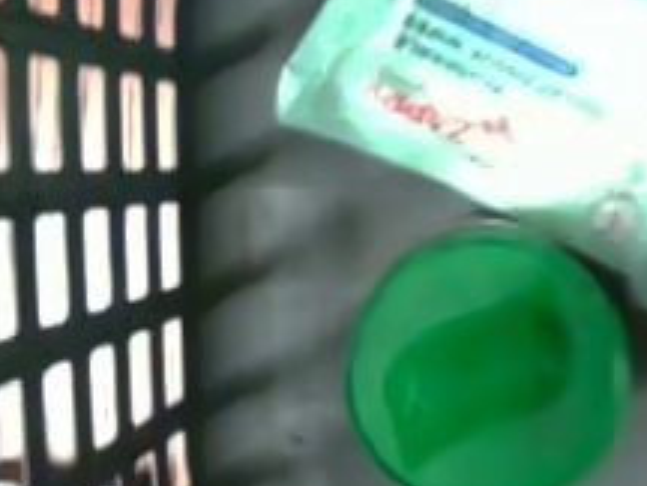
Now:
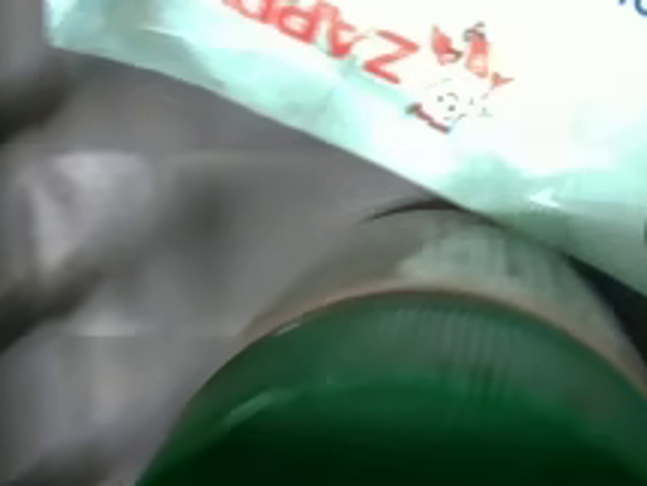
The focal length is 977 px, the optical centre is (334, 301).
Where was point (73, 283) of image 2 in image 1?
[269, 259]
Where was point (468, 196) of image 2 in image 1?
[501, 203]
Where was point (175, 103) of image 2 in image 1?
[332, 158]
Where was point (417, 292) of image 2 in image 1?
[486, 225]
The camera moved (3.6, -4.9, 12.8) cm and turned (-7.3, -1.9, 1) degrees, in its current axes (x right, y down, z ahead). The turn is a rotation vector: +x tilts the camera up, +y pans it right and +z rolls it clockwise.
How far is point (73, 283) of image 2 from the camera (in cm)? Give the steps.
Match in image 1: (269, 259)
Lens distortion: small
With the camera's turn undone = (269, 259) rotated by (7.3, 1.9, -1) degrees = (299, 134)
Parallax in x = 299 − 73 = 226 px
Pixels from centre = 299 − 334 = -35 px
Depth = (focal length × move right − pixels from centre × move ahead) / parallax = (977 × 3.6 − (-35) × 12.8) / 226 = (3517.2 − (-448)) / 226 = 3965.2 / 226 = 17.5 cm
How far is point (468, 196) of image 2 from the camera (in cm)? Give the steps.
Match in image 1: (501, 203)
Lens distortion: small
With the camera's turn undone = (501, 203) rotated by (7.3, 1.9, -1) degrees = (536, 71)
Parallax in y = 71 − 196 = -125 px
Pixels from centre = 71 − 301 = -230 px
Depth = (focal length × move down − pixels from centre × move ahead) / parallax = (977 × (-4.9) − (-230) × 12.8) / (-125) = (-4787.3 − (-2944)) / (-125) = -1843.3 / (-125) = 14.7 cm
